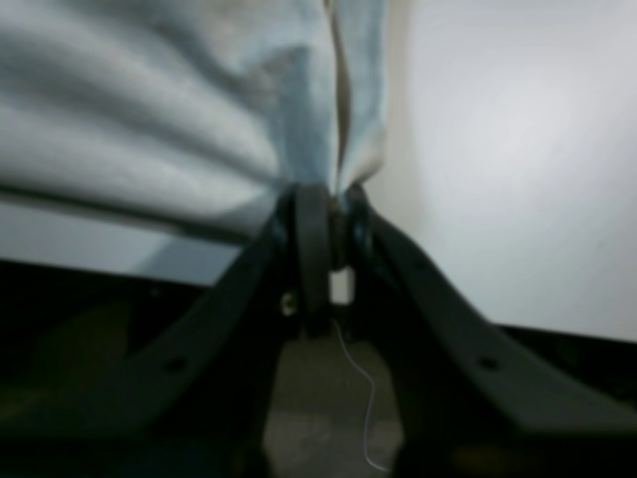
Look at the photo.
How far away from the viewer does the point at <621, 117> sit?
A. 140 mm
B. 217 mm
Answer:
A. 140 mm
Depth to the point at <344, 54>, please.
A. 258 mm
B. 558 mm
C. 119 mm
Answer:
C. 119 mm
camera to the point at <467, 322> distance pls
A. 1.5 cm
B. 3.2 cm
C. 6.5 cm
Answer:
C. 6.5 cm
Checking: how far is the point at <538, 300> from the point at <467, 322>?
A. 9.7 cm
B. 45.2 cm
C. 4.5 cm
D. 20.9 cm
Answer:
A. 9.7 cm
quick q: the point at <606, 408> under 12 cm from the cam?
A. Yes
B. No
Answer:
A. Yes
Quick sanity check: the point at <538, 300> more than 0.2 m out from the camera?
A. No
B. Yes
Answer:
A. No
